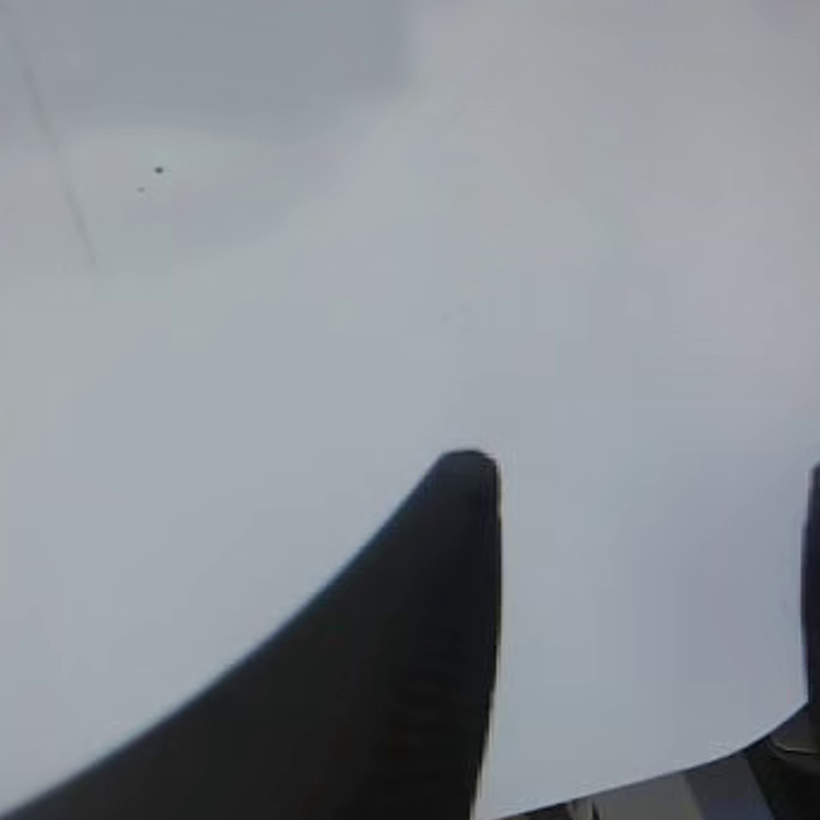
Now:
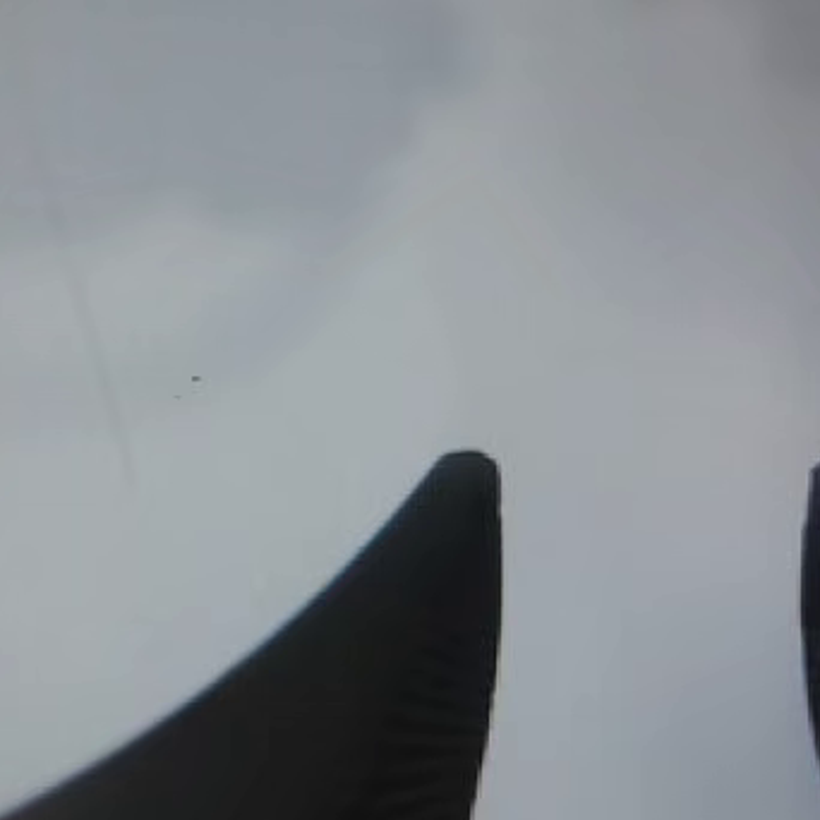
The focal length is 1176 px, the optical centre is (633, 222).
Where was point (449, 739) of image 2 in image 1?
on the gripper
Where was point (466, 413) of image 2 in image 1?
[446, 208]
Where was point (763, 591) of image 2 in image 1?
[752, 389]
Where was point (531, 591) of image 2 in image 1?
[516, 388]
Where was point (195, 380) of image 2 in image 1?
[161, 170]
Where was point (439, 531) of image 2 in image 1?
on the gripper
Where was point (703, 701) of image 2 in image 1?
[690, 496]
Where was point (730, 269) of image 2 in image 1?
[721, 59]
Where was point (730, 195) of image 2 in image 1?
out of view
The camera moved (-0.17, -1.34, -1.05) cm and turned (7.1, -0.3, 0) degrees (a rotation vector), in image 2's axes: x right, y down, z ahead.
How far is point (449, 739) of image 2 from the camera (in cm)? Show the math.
Match in image 1: it moves with the camera, so can't triangulate
Estimated depth: about 9.3 cm
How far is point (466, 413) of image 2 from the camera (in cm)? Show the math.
Match in image 1: (446, 208)
Lens distortion: small
Corrected for the turn = (446, 208) rotated by (-7.1, 0.3, 0) degrees = (451, 354)
Shift in y = 354 - 413 = -59 px
Pixels from centre = 354 - 222 = 132 px
Depth = (focal length * move down - pixels from centre * move ahead) / shift = (1176 * (-1.34) - 132 * (-1.05)) / (-59) = (-1575.84 - (-138.6)) / (-59) = -1437.24 / (-59) = 24.4 cm
